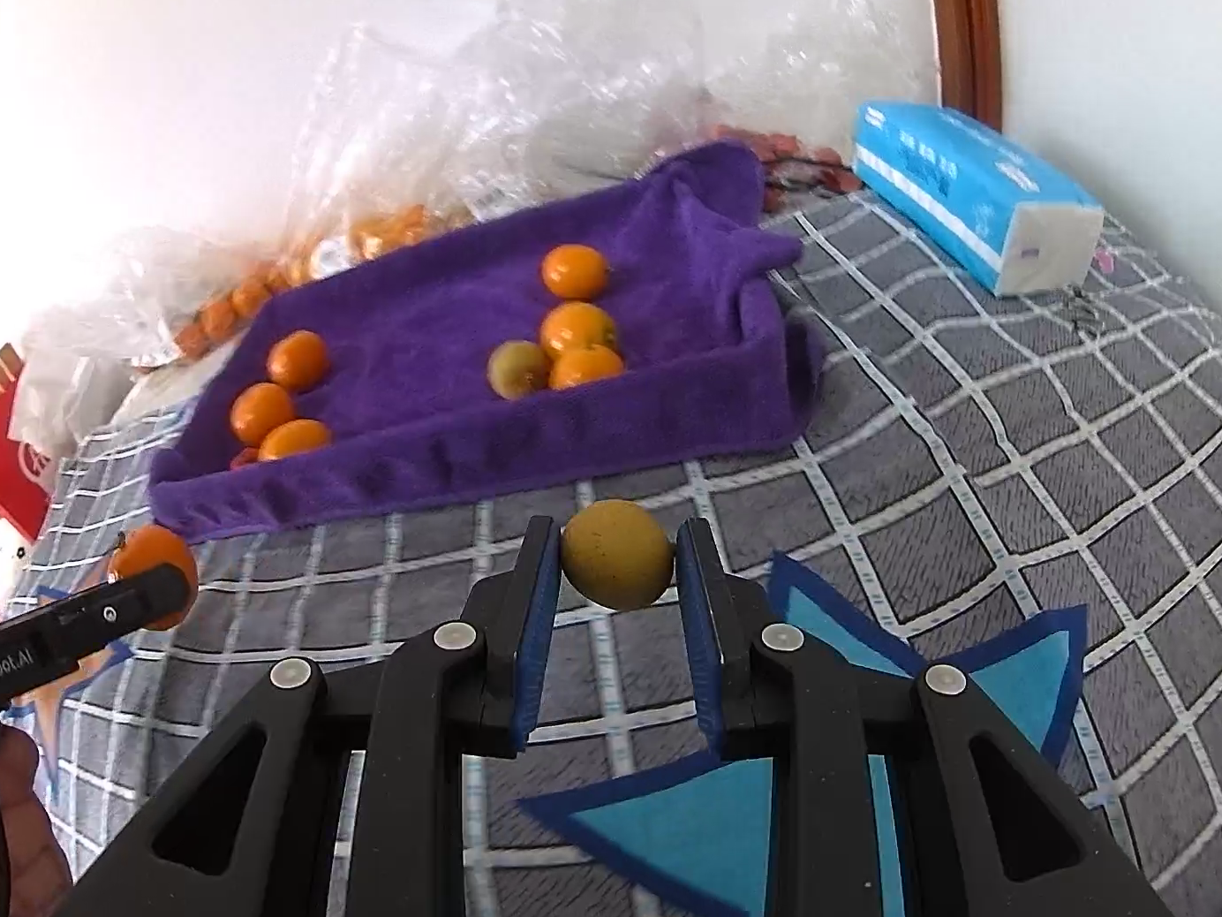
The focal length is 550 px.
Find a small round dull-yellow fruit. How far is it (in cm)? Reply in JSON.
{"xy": [617, 565], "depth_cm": 11.0}
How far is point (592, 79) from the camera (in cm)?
32.6
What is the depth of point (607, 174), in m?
0.384
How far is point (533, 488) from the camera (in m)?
0.212
